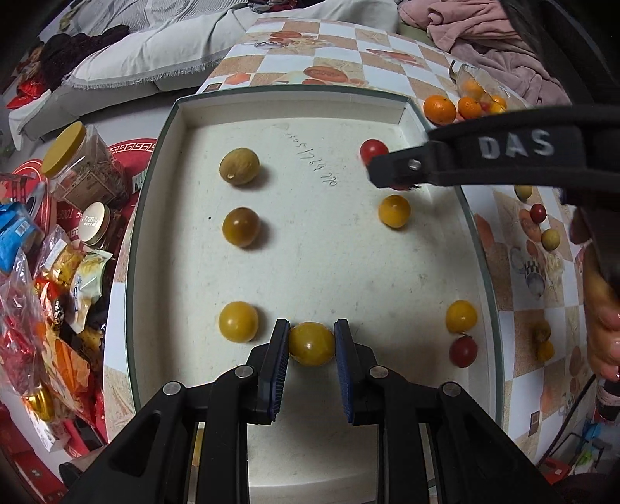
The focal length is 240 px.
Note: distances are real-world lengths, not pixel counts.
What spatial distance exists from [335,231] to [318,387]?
0.314 feet

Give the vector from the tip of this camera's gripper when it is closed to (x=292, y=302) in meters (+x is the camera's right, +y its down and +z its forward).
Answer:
(-0.011, -0.013, 0.005)

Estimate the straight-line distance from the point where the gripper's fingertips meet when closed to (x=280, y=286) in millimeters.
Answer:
29

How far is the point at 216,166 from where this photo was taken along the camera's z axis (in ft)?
0.522

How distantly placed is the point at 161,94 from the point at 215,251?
1.488 m

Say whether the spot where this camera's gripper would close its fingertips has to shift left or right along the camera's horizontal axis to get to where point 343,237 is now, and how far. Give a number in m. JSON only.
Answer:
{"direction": "right", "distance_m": 0.020}

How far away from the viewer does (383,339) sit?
0.443ft

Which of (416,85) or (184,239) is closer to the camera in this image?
(184,239)

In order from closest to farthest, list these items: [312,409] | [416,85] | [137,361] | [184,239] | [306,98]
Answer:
[137,361], [312,409], [184,239], [306,98], [416,85]

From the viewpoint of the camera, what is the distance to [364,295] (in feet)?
0.465

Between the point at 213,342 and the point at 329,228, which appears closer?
the point at 213,342

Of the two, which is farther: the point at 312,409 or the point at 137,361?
the point at 312,409

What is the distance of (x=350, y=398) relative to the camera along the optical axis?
6.7cm

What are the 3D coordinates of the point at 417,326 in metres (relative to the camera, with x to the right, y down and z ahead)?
(0.067, 0.040, 0.140)

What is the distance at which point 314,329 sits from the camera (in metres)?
0.113

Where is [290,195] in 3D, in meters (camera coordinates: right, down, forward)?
(-0.015, -0.047, 0.157)

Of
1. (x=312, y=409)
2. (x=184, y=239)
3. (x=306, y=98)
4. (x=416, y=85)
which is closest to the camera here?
(x=312, y=409)

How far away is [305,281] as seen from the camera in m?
0.140

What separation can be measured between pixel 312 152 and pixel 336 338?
137mm

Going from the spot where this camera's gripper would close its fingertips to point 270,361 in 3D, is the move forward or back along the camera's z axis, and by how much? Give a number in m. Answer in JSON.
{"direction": "back", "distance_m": 0.050}

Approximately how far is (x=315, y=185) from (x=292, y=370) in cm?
12.1

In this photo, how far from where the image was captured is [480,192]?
188mm

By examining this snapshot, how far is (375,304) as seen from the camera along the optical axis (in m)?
0.141

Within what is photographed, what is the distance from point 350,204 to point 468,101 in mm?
250

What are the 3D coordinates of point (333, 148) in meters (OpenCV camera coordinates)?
(0.016, -0.093, 0.175)

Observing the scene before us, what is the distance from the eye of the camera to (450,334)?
140 millimetres

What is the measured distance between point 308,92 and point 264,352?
194 millimetres
